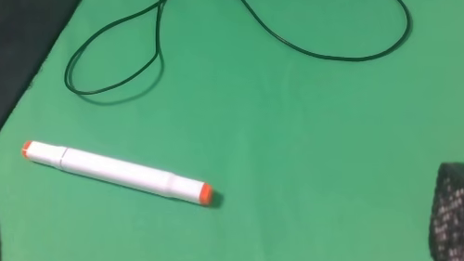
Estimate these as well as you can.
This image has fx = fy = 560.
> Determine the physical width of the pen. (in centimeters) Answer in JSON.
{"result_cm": 1.8}
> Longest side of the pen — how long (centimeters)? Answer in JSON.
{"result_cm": 15.5}
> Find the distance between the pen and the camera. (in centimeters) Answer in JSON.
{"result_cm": 41.1}
